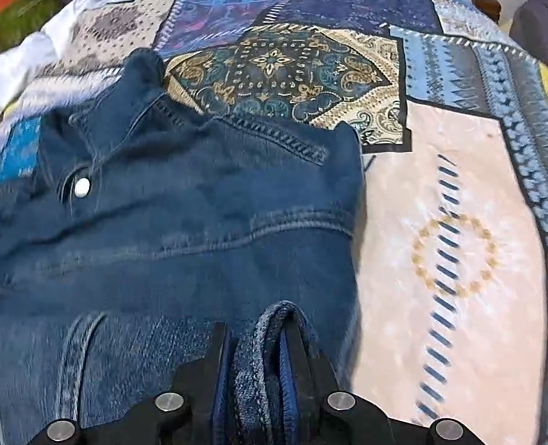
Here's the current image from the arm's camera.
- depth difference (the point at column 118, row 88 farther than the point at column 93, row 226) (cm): 4.6
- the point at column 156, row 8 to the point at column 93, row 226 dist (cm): 46.4
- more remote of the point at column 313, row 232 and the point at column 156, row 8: point at column 156, row 8
